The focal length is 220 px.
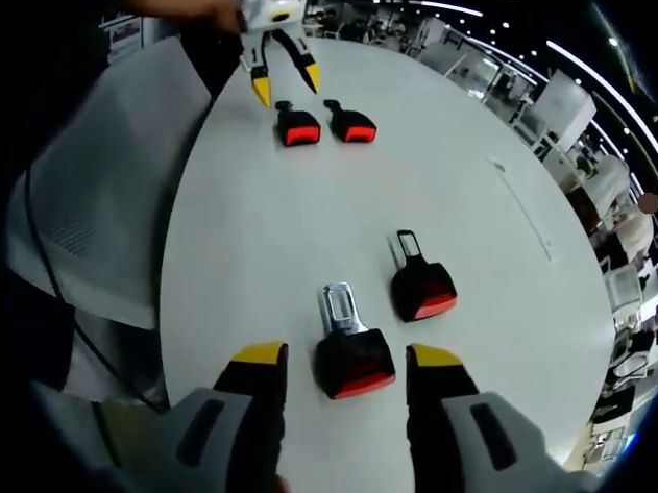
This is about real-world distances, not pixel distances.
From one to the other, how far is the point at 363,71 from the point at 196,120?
21.95 inches

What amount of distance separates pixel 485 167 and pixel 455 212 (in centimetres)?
21.8

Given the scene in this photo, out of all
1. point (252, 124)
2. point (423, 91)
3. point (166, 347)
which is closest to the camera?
point (166, 347)

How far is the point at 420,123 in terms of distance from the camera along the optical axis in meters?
0.381

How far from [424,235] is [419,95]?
1.817 feet

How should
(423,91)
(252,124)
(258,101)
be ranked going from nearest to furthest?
(252,124) < (258,101) < (423,91)

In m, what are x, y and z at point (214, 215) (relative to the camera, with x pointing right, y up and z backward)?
(-0.114, 0.031, -0.197)

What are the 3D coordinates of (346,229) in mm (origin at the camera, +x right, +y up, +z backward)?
(17, 16, -211)

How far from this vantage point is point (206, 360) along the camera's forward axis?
13.3 centimetres

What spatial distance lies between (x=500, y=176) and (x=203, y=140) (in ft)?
1.817

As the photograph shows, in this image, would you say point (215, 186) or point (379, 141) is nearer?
point (215, 186)

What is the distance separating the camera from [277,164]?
24.5cm

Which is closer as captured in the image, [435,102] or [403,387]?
[403,387]

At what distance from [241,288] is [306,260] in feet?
0.197

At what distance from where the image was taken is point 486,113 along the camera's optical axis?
67.4 centimetres

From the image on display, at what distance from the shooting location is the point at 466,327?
0.175 metres

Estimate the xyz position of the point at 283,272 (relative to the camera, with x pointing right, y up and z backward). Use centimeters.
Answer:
(-3.8, -2.2, -18.0)

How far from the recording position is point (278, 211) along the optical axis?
21.1 cm

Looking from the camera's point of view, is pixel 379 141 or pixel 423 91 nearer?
pixel 379 141

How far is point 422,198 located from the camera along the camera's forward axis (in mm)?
254

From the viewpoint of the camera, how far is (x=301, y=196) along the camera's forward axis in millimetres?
224

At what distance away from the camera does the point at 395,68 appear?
0.705 meters

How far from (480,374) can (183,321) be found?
0.901ft
